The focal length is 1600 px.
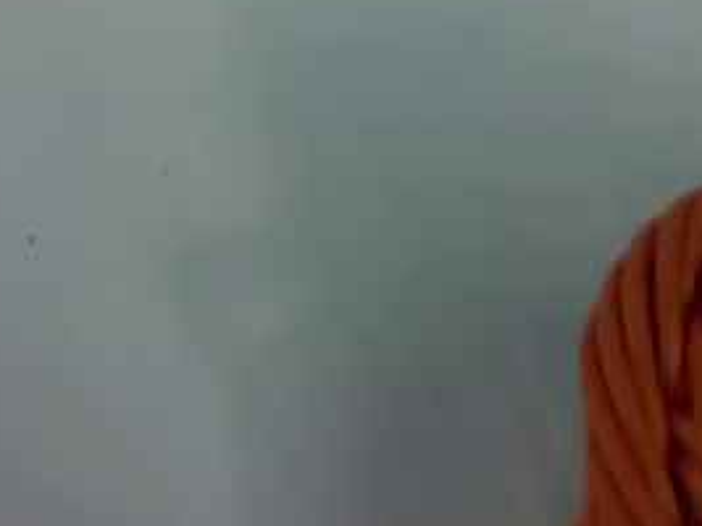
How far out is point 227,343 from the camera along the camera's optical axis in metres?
0.265

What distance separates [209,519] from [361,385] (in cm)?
3.7

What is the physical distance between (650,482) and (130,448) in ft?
0.335

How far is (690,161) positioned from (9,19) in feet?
0.437

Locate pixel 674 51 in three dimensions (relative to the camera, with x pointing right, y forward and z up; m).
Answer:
(0.065, 0.327, 0.043)

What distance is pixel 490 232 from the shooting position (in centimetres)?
29.3

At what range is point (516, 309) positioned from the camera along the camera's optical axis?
287mm

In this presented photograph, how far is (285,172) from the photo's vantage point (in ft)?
0.931

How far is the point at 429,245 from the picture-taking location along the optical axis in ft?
0.942

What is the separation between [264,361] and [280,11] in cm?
7.1

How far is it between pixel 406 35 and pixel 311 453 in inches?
3.48

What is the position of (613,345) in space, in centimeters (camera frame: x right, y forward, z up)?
(3.0, 18.4, -1.0)

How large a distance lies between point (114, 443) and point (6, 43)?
7.4cm

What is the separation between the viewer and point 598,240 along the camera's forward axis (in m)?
0.300

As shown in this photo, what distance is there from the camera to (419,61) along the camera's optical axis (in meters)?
0.305

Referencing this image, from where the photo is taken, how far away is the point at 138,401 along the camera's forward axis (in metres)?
0.256

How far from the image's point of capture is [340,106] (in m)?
0.294

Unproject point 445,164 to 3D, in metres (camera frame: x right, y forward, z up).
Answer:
(0.017, 0.296, 0.018)
